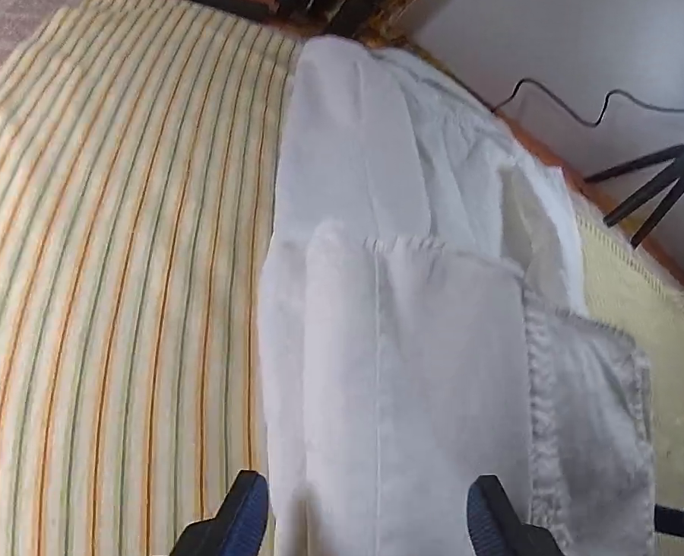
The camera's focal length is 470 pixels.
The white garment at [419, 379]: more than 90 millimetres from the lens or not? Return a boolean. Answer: True
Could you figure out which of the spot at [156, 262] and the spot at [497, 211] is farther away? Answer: The spot at [497, 211].
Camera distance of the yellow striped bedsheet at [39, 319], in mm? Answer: 139 millimetres.
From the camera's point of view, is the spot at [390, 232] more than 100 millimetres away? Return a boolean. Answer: True
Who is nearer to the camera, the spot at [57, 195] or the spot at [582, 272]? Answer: The spot at [57, 195].
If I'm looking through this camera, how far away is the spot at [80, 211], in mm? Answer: 169 millimetres.
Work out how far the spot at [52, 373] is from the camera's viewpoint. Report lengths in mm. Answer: 132 millimetres.
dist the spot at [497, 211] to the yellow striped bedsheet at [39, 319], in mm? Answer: 293 millimetres.
